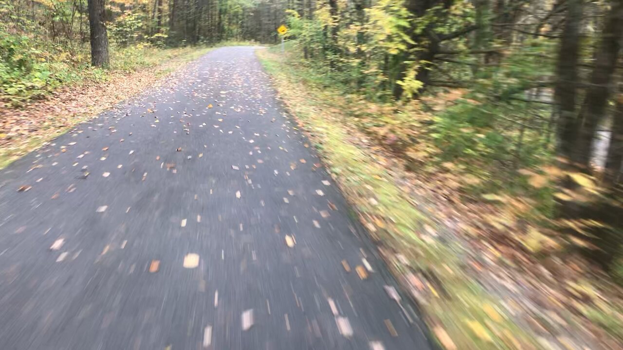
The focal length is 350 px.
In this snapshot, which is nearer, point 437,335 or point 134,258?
point 437,335

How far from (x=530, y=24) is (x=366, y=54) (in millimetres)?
6747

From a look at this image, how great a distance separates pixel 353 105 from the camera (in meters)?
11.1

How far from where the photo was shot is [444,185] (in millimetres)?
5980

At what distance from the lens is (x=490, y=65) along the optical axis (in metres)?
6.24

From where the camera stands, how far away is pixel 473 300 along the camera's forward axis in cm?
291

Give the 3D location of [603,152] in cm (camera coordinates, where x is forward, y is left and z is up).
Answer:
(423, -348, 27)

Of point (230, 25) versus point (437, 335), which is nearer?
point (437, 335)

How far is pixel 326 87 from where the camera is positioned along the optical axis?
14.8 m

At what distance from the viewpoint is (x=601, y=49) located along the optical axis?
11.5 ft

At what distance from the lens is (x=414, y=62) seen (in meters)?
9.03

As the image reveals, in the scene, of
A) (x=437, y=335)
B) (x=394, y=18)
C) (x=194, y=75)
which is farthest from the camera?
(x=194, y=75)

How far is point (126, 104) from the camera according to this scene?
10133 millimetres

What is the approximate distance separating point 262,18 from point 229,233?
185 ft

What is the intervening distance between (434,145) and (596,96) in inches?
141

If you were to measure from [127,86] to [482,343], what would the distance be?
14.0m

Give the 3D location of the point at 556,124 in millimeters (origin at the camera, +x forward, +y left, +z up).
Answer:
(4422, -3055, 634)

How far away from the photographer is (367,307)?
2.80 meters

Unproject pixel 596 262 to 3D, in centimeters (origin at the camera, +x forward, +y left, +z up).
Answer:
(348, -279, -86)

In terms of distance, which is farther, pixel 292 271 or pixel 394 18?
pixel 394 18

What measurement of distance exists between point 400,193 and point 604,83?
8.47ft

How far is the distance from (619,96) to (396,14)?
6.05 metres

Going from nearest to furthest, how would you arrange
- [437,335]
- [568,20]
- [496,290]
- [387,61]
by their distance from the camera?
[437,335] < [496,290] < [568,20] < [387,61]
